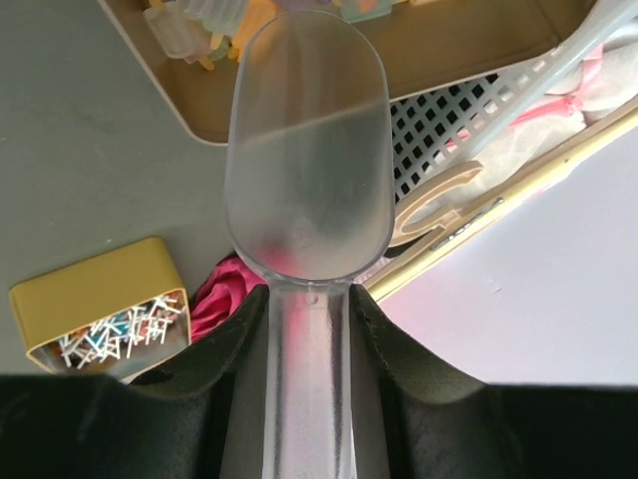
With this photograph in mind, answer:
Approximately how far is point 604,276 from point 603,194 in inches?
3.26

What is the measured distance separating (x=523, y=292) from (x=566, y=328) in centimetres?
5.6

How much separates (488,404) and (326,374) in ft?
0.30

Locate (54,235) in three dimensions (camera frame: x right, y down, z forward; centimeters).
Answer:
(-17.6, -0.3, 28.3)

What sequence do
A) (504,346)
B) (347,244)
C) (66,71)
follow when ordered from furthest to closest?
1. (504,346)
2. (66,71)
3. (347,244)

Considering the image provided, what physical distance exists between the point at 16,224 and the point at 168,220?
10.4cm

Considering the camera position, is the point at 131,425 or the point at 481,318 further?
the point at 481,318

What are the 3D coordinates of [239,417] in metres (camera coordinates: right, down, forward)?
(-0.015, 0.034, 0.081)

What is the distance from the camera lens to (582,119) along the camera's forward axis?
0.31 metres

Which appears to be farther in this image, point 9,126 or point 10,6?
point 9,126

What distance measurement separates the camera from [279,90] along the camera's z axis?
0.431ft

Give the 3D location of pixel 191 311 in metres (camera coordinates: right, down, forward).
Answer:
(-0.148, 0.083, 0.500)

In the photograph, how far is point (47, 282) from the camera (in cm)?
31.0

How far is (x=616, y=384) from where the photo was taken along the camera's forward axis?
42.9cm

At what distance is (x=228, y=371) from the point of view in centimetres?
7.8

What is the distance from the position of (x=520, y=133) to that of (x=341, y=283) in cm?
21.7

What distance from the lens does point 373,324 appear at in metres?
0.10

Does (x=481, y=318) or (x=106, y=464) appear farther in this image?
(x=481, y=318)

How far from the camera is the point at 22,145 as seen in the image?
0.695ft

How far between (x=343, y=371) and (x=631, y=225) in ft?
1.35

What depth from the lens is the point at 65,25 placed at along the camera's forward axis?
0.17 meters

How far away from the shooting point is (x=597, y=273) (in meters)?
0.43

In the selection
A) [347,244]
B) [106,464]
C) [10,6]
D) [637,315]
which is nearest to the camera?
[106,464]
